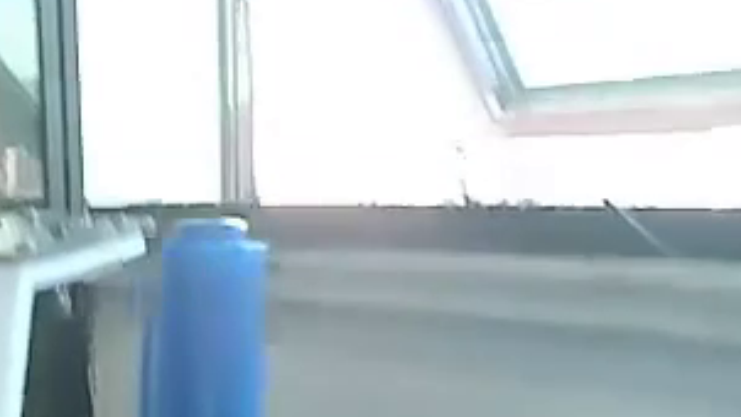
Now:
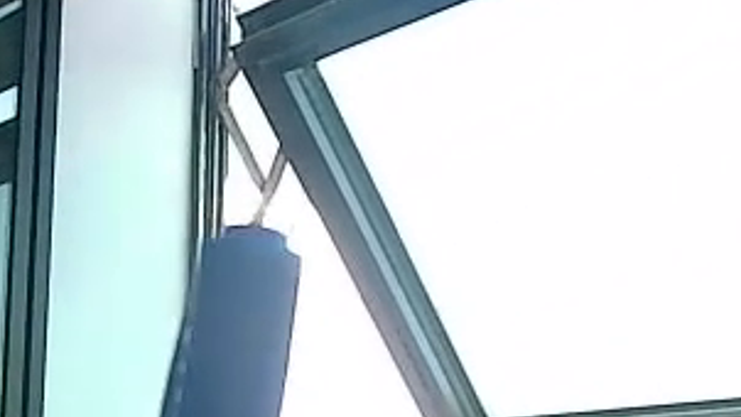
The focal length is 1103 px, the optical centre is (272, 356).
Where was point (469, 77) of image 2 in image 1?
out of view
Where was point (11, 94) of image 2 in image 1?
out of view
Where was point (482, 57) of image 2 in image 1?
out of view
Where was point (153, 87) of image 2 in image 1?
out of view
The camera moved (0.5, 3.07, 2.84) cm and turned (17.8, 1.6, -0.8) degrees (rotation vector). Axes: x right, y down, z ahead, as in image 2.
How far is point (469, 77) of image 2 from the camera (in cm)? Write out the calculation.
Same point in image 1: out of view, so can't triangulate
Depth by eye ≈ 88.8 cm
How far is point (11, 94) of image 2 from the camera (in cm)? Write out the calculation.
Same point in image 1: out of view, so can't triangulate
Depth by eye ≈ 86.0 cm
